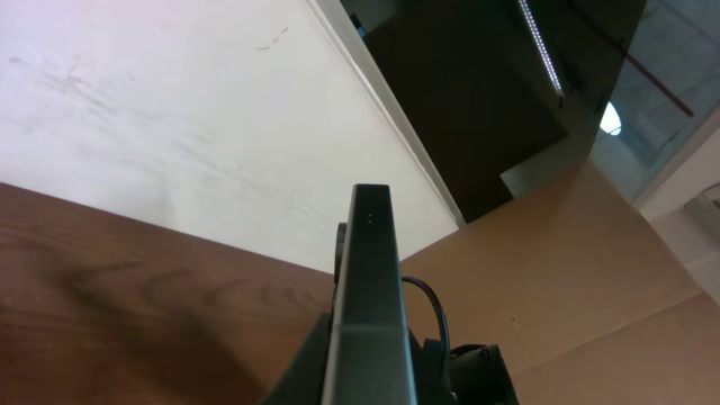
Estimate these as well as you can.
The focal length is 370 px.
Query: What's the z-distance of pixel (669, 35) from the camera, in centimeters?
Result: 276.8
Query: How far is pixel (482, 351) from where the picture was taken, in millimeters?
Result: 289
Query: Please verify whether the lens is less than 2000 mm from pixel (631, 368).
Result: yes
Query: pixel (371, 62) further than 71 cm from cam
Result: no
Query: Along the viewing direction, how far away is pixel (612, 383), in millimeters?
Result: 825
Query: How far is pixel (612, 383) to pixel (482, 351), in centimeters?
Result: 77.3
